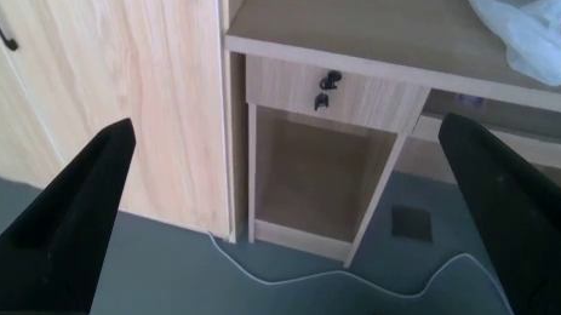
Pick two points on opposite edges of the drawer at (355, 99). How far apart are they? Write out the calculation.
Physical span ≈ 28.7 cm
Edges: (246, 79), (420, 111)
Apparent span = sqrt((420 - 246)^2 + (111 - 79)^2) = 177 px
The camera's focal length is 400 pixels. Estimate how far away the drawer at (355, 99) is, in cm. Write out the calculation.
Depth = focal length * physical span / apparent span = 400 * 28.7 / 177 = 64.9 cm
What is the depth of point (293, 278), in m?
1.06
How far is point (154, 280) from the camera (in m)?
1.05
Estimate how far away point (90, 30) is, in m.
0.67
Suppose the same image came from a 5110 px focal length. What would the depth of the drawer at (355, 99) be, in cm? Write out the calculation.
Depth = focal length * physical span / apparent span = 5110 * 28.7 / 177 = 828.6 cm
